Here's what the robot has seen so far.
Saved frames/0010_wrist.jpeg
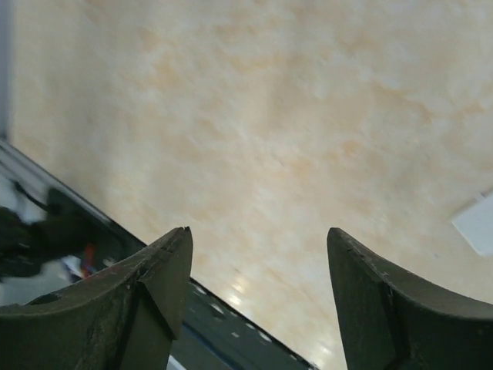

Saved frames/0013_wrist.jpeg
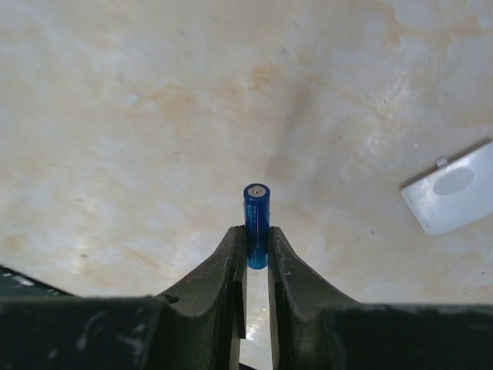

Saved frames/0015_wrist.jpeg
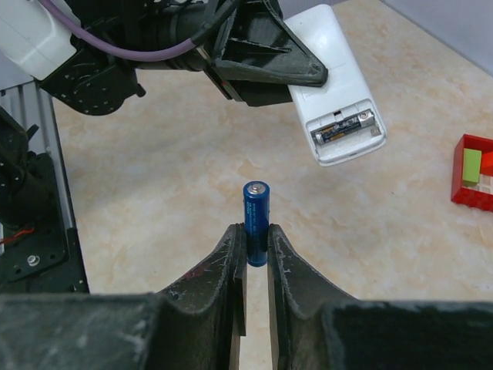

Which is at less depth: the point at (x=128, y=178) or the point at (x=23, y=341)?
The point at (x=23, y=341).
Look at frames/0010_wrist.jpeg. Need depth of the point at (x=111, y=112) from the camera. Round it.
Around 44 cm.
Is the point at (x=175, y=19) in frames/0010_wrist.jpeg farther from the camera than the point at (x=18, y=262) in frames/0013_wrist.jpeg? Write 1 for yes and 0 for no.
1
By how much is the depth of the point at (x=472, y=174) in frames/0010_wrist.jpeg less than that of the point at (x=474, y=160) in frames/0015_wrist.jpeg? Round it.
20 cm.
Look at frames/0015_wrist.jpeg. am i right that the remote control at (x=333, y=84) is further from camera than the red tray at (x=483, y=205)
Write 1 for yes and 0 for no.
0
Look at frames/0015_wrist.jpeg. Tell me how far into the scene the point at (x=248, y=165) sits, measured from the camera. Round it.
Around 49 cm.
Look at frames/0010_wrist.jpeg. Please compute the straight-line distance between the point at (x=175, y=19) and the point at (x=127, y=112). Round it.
Around 13 cm.
